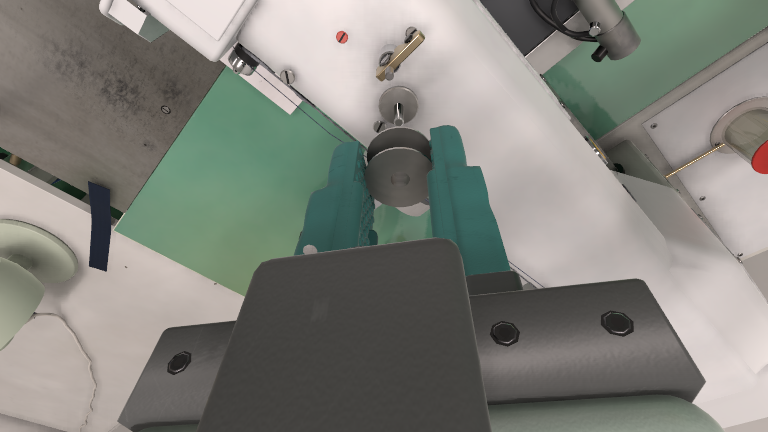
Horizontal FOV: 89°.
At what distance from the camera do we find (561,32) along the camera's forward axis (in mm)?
340

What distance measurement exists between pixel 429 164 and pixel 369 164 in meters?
0.022

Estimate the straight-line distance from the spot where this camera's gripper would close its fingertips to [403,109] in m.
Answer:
0.066

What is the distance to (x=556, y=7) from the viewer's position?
340 mm

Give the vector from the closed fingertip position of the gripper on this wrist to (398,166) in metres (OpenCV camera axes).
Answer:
(-0.001, 0.003, -0.013)

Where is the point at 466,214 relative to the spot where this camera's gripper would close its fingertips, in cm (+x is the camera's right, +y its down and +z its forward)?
(1.5, 2.0, -5.2)

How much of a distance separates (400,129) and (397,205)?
2.9cm

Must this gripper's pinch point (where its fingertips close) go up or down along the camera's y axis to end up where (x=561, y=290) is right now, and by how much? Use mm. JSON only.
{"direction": "down", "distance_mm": 34}

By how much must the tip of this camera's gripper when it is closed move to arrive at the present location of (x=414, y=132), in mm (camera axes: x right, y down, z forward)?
(5, -12, -5)

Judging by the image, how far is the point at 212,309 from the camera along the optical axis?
807 mm

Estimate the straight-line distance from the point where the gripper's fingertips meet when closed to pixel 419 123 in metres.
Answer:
0.076

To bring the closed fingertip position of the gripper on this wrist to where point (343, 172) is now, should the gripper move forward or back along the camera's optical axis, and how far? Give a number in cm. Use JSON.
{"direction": "back", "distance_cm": 2.3}

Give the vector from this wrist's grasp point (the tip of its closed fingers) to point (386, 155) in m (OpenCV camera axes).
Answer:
(-0.006, -0.001, -0.016)

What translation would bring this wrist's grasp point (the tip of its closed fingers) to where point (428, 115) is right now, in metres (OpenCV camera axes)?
(0.019, -0.036, 0.064)

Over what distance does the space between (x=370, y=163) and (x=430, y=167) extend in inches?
0.86

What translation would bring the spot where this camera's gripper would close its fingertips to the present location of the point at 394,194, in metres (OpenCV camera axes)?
(-0.002, 0.012, -0.004)

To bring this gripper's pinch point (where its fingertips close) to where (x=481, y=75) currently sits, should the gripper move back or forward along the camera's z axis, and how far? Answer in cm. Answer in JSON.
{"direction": "forward", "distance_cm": 5.2}

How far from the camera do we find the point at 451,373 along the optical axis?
4.1 centimetres

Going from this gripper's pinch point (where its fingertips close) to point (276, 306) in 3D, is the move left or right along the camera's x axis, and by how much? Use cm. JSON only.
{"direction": "left", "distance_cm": 2.1}

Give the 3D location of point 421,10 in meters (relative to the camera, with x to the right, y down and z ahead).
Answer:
(0.018, -0.098, 0.189)
